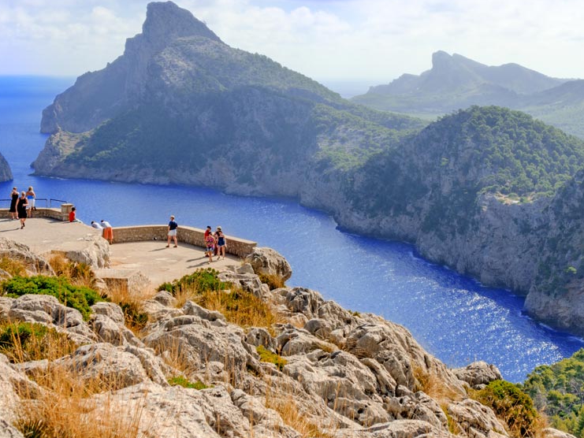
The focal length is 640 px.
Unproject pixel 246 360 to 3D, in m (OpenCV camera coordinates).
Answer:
(-0.74, 2.30, 10.36)

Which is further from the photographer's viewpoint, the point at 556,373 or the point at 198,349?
the point at 556,373

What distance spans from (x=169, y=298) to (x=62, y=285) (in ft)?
9.78

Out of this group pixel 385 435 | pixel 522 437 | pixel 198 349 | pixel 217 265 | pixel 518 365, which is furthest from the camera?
pixel 518 365

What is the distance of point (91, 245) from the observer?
21.6 meters

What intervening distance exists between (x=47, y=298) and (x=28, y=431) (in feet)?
19.1

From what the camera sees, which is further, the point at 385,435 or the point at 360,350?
the point at 360,350

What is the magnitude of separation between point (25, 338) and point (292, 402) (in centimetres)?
375

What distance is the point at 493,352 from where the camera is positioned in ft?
239

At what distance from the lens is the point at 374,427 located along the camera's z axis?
9.10m

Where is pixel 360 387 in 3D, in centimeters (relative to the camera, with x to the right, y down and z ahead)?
(121, 299, 1122)

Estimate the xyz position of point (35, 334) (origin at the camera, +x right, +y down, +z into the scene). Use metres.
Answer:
(-3.40, 1.53, 8.52)

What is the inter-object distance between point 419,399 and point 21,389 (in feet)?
24.1

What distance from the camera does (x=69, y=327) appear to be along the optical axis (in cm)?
979

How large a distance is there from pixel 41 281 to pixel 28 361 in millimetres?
5367

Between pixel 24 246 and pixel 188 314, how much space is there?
8105 millimetres

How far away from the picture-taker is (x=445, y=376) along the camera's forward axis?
15.2m

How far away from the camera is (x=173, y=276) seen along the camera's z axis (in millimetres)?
21017

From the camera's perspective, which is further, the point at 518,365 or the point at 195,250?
the point at 518,365

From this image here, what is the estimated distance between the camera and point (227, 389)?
8980 mm

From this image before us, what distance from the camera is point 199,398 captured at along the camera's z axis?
24.0 ft

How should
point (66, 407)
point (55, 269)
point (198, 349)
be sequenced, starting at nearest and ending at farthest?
1. point (66, 407)
2. point (198, 349)
3. point (55, 269)

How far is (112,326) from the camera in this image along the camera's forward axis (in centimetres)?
1012
